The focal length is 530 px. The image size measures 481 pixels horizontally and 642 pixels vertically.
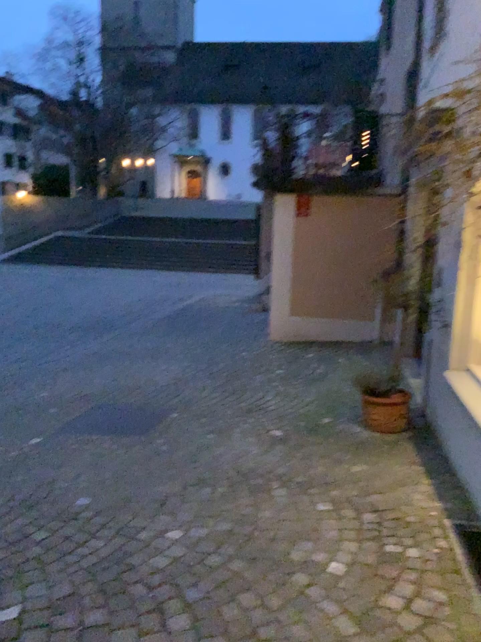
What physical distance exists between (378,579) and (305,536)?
44cm

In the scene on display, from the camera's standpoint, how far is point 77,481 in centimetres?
337

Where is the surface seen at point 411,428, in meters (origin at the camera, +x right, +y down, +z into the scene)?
(1.33, 0.89, 4.12)

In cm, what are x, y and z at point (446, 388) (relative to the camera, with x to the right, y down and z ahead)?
(131, 48, 338)

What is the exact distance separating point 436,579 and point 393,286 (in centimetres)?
226

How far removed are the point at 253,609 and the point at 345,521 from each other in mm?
822

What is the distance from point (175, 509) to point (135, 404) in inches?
81.8

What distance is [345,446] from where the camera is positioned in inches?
151

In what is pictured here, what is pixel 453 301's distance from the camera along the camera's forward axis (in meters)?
3.45

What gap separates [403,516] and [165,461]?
1.62 metres

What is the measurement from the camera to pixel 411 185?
3.30 metres

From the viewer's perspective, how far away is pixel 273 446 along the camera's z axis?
12.6 ft

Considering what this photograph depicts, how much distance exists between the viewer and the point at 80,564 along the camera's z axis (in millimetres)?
2416

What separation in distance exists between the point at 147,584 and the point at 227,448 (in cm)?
161

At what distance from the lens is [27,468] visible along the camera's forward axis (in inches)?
142

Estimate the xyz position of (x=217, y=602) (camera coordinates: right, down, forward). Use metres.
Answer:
(-0.09, 1.15, 2.12)

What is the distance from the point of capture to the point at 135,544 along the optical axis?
2.58 metres

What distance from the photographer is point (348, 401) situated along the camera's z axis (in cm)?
479
